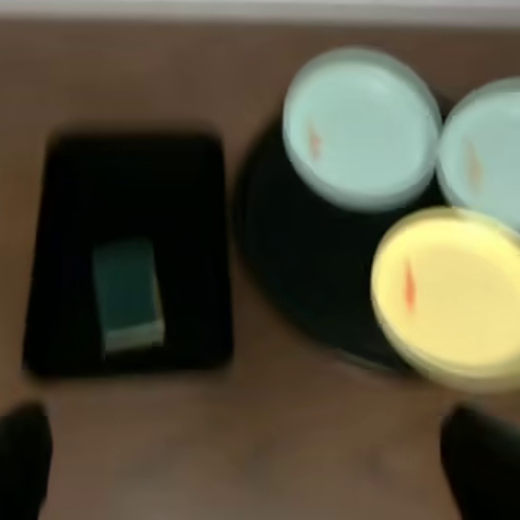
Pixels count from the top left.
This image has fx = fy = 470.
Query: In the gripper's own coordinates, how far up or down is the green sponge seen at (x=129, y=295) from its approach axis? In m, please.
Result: 0.169 metres down.
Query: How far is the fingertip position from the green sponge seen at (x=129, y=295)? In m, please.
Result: 0.400 metres.
